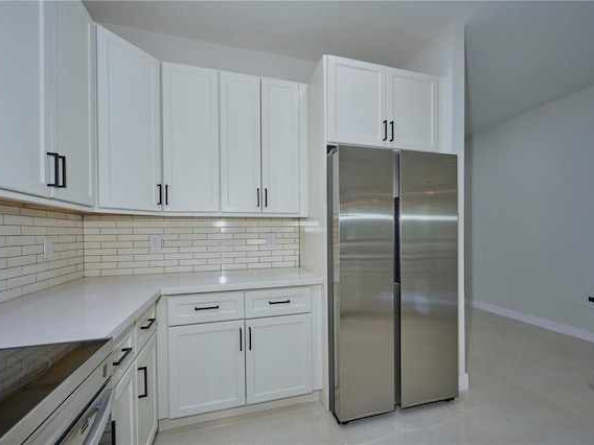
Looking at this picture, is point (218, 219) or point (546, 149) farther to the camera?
point (546, 149)

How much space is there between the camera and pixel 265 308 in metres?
1.88

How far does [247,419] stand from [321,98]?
222cm

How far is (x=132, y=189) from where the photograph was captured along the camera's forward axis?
1864 mm

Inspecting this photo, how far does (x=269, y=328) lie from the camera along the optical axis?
1.89 m

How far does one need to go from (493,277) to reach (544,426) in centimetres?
272

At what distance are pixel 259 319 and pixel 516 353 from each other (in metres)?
2.61

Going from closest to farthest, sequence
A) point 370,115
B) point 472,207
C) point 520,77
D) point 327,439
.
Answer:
point 327,439, point 370,115, point 520,77, point 472,207

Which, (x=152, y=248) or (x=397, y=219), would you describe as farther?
(x=152, y=248)

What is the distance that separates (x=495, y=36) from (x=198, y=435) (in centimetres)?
361

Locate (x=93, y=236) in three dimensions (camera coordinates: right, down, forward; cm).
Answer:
(-150, 11, 215)

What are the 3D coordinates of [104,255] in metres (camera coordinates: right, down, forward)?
(-1.43, 0.25, 2.16)

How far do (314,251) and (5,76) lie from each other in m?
1.77

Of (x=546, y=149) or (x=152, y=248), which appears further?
(x=546, y=149)

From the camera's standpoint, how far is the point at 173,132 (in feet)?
6.71

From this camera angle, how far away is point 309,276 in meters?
2.04

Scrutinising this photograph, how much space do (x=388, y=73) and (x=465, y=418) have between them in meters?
2.42

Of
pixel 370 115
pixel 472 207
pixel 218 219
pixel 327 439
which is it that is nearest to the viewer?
pixel 327 439

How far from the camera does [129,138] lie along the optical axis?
185cm

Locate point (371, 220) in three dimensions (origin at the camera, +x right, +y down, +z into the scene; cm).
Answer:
(48, -1, 181)

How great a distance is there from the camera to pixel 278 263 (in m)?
2.54

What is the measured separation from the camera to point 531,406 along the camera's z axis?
1.92 m

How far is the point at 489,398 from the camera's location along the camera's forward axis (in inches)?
79.8
